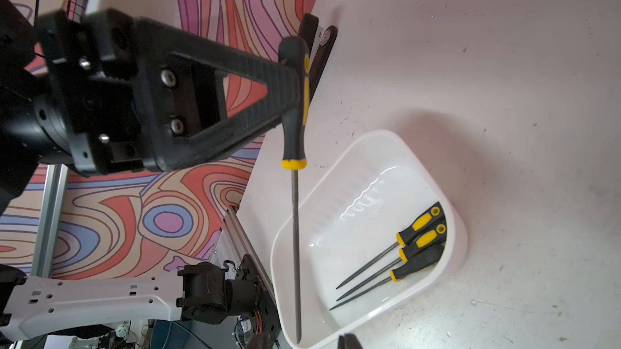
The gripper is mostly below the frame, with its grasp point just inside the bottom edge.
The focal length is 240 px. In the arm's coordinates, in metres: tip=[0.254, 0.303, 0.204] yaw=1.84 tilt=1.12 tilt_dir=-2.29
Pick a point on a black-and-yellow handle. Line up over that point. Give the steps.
Black-and-yellow handle: at (293, 54)
Going straight down, the gripper lands at: (476, 332)
Gap right in the image: about 0.008 m (measured parallel to the ground, though from here the point appears left of the landing spot)
Gap up in the image: about 0.130 m
Image right, in the arm's axes = (cos(yaw), sin(yaw)) = (cos(1.84), sin(1.84)) = (-0.266, 0.964)
Image up, in the arm's axes = (-sin(yaw), cos(yaw)) = (-0.964, -0.266)
Move = gap right * image right + gap up * image up = 0.008 * (-0.266, 0.964) + 0.130 * (-0.964, -0.266) = (-0.127, -0.027) m
Goal = tip + move = (0.254, 0.303) + (-0.127, -0.027) = (0.127, 0.276) m
Length of the move = sqrt((-0.127)^2 + (-0.027)^2) = 0.130 m
Already lined up (within 0.02 m)? 0.130 >= 0.02, so no
